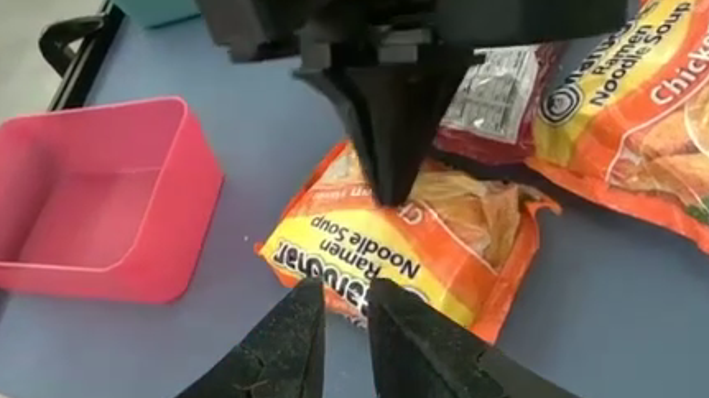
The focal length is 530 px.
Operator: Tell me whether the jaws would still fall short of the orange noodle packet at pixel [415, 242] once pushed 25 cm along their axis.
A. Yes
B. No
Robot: B
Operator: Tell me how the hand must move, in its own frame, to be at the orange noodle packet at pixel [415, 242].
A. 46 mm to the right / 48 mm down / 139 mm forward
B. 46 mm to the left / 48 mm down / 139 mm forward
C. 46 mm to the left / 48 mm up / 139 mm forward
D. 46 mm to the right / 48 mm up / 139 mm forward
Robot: A
